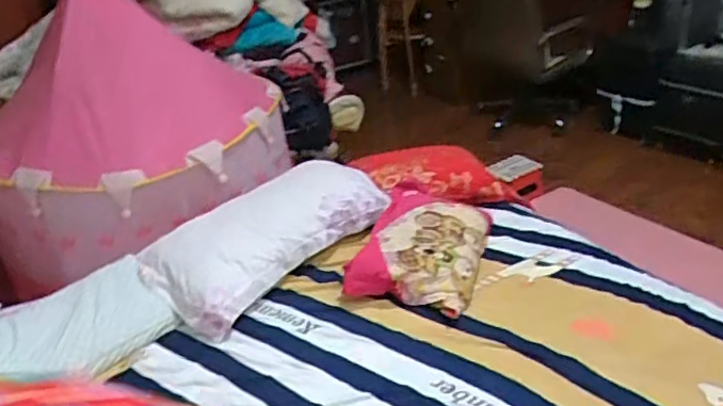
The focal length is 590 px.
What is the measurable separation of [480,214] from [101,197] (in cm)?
102.5

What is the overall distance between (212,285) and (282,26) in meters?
1.293

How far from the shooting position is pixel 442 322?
138.0 centimetres

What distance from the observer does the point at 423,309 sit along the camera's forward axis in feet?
4.675

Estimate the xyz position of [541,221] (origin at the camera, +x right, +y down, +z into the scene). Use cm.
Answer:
(50.0, 5.0, 164.0)

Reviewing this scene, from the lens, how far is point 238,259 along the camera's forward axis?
149.2 cm

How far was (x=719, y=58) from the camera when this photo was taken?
7.057ft

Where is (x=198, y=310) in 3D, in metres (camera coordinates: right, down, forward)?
(-0.374, 0.248, 1.384)

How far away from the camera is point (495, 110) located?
8.968 feet

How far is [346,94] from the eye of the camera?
2482 mm

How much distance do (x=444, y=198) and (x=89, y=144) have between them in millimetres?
1047

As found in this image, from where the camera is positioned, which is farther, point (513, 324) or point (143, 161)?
point (143, 161)

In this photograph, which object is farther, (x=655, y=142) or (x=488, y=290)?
(x=655, y=142)

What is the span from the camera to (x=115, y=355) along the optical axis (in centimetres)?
138.9

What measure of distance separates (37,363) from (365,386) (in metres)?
0.712

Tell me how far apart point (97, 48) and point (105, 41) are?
2.9cm

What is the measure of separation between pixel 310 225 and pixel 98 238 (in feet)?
1.878

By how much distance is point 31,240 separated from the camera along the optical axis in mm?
1749

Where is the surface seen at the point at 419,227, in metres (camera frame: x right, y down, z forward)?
(0.154, 0.065, 1.571)

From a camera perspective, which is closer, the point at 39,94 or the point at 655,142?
the point at 39,94

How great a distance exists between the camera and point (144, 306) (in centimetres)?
148.9

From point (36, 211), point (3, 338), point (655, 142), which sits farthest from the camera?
point (655, 142)

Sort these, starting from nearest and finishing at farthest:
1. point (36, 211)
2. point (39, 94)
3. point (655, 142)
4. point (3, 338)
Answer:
point (3, 338)
point (36, 211)
point (39, 94)
point (655, 142)
